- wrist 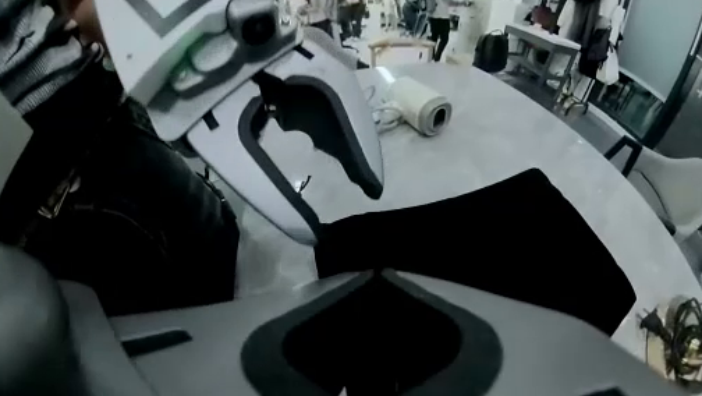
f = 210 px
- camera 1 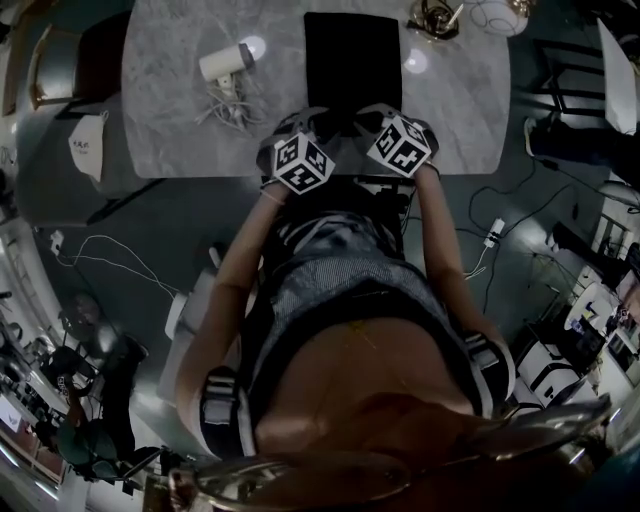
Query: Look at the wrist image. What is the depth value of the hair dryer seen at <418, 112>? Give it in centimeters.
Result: 34cm
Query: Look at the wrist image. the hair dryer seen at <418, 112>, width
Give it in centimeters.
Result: 7cm
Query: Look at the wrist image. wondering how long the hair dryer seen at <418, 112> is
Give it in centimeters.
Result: 12cm
